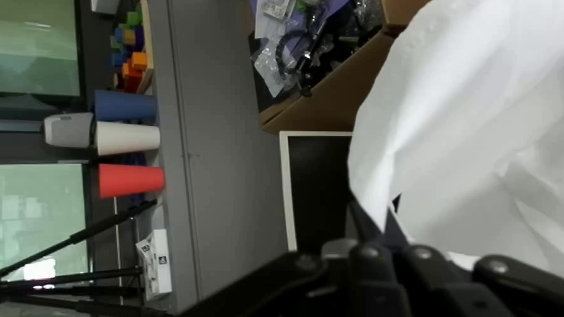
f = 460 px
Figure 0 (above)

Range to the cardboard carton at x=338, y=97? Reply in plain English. 1.10 meters.
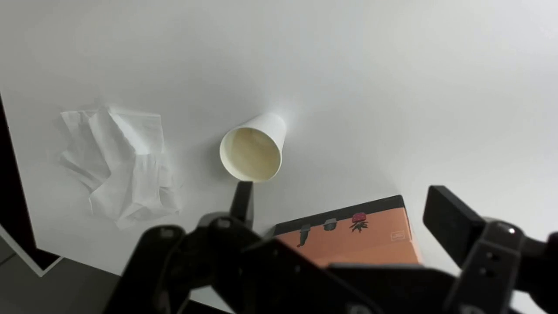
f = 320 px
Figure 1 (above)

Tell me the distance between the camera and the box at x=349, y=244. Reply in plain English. The depth is 0.48 meters.
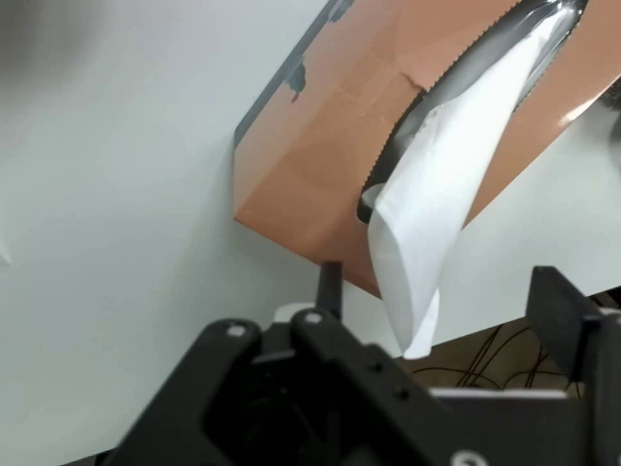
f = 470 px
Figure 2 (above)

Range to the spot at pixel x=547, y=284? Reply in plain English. Depth: 0.15 meters.
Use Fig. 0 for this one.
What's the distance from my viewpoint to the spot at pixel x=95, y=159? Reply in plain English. Maybe 1.34 meters.
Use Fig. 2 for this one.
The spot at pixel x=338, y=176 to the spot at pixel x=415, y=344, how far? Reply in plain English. Just about 0.10 meters.
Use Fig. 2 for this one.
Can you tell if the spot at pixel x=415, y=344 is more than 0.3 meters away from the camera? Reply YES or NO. NO
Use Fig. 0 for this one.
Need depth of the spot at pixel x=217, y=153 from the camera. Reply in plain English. 1.21 meters.
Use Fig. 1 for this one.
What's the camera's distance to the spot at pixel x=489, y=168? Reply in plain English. Roughly 0.48 meters from the viewpoint.
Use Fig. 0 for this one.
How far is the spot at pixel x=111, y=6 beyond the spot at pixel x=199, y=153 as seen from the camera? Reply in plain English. 0.22 meters, approximately.
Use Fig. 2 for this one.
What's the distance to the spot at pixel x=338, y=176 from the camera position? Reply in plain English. I'd estimate 0.24 meters.
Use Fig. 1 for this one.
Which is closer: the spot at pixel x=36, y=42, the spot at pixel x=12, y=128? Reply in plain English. The spot at pixel x=36, y=42 is the nearer one.
